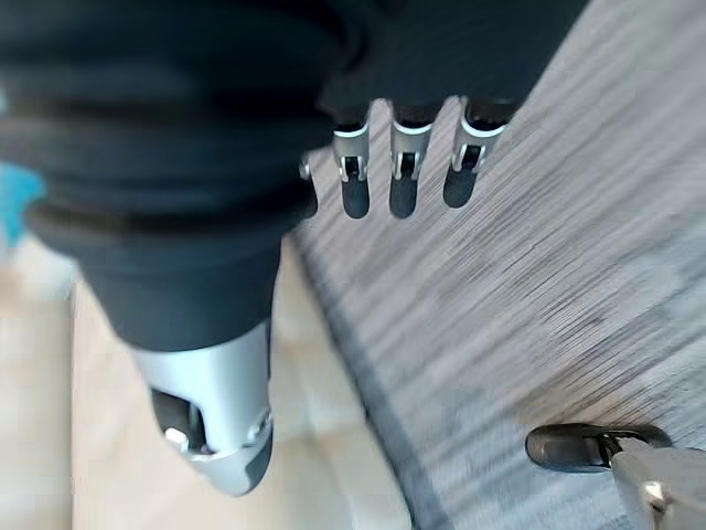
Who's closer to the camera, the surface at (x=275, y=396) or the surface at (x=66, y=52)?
the surface at (x=66, y=52)
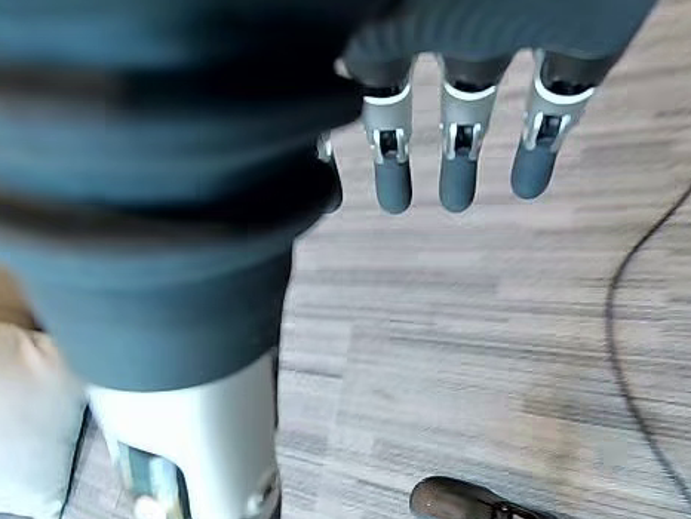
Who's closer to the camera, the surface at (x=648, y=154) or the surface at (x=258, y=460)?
the surface at (x=258, y=460)
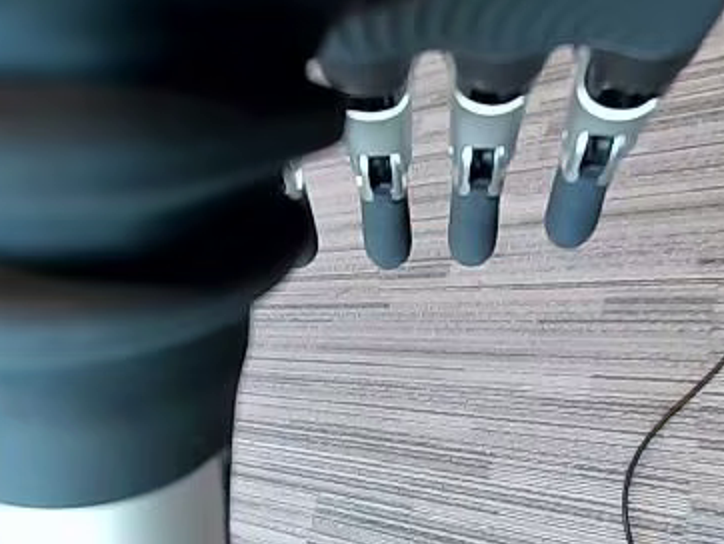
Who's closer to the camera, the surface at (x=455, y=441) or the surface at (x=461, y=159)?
the surface at (x=461, y=159)
